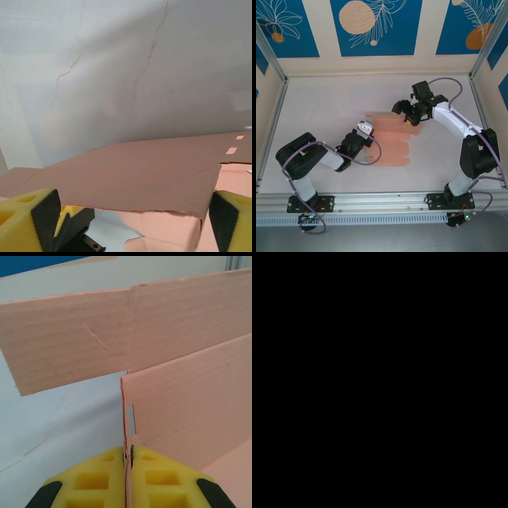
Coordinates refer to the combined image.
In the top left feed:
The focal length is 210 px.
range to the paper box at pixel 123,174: 14.2 cm
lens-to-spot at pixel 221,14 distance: 16.6 cm
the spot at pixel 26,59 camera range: 38.4 cm
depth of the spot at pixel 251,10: 15.3 cm
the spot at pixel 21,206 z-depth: 7.4 cm
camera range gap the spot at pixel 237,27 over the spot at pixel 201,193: 7.1 cm
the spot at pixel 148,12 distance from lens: 20.7 cm
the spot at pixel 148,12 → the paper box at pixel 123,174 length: 16.3 cm
